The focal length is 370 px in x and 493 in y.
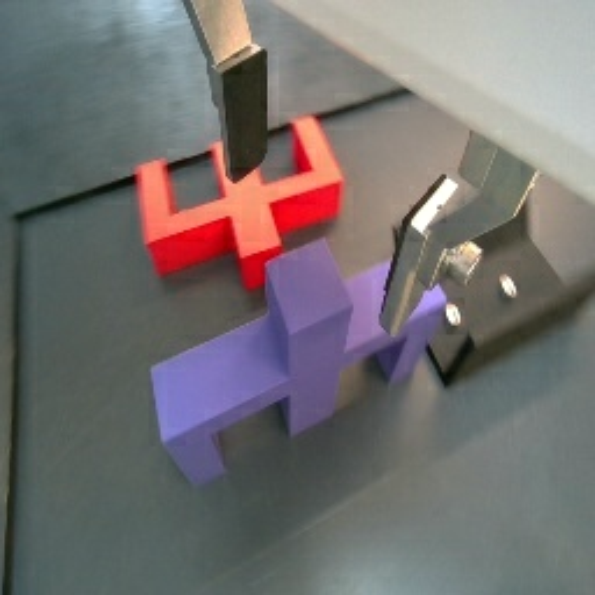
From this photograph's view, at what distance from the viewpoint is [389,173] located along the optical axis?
0.34 meters

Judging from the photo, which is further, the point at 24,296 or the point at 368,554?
the point at 24,296

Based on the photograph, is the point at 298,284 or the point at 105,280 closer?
the point at 298,284

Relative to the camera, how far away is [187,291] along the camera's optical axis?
0.28m

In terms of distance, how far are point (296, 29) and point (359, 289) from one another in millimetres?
242

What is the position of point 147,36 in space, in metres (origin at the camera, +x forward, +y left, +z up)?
(0.316, 0.125, 0.174)

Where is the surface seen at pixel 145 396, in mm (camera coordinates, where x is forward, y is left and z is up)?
(245, 98, -49)

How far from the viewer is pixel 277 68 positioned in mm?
347

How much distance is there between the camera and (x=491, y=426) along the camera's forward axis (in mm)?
235

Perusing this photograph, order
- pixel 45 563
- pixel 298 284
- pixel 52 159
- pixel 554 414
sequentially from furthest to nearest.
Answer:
1. pixel 52 159
2. pixel 554 414
3. pixel 45 563
4. pixel 298 284

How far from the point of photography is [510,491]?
8.57 inches

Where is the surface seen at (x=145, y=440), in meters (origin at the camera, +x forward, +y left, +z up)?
(0.232, 0.093, -0.068)

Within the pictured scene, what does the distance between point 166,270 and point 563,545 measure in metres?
0.29

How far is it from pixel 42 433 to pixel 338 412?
0.19 meters

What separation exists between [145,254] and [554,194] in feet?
1.18

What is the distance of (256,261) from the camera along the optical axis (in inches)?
10.45

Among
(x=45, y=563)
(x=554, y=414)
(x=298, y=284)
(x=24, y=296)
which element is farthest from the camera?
(x=24, y=296)

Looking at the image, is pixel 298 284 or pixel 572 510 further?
pixel 572 510

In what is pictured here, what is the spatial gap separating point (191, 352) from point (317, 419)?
0.09 m

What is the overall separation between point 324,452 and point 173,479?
94mm

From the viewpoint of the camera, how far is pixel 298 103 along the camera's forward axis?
35.7 cm

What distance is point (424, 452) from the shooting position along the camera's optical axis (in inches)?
8.99

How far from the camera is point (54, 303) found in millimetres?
277
